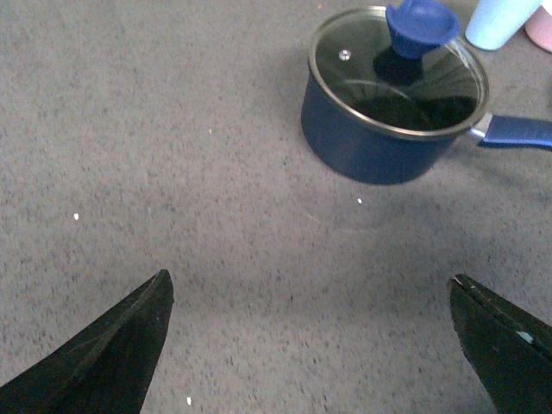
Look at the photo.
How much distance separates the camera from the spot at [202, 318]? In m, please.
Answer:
0.267 m
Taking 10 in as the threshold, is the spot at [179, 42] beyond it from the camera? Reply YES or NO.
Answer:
YES
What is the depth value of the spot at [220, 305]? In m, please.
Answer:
0.274 m
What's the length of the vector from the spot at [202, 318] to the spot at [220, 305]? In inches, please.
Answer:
0.7 in
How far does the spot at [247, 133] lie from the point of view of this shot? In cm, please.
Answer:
36.7 cm
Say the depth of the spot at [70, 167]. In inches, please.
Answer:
12.7 in
